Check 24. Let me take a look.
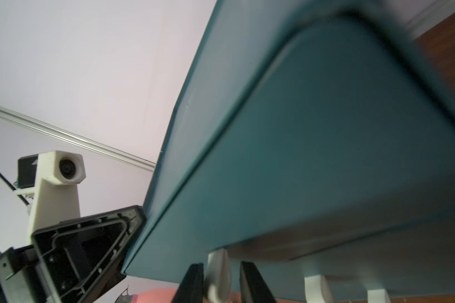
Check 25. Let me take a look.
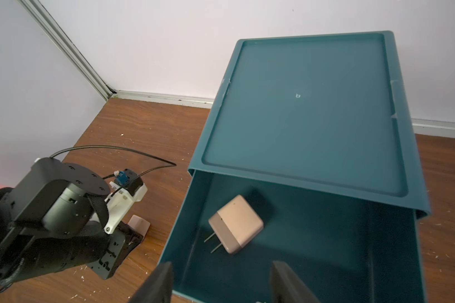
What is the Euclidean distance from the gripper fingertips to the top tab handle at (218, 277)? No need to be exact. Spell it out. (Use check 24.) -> Ten millimetres
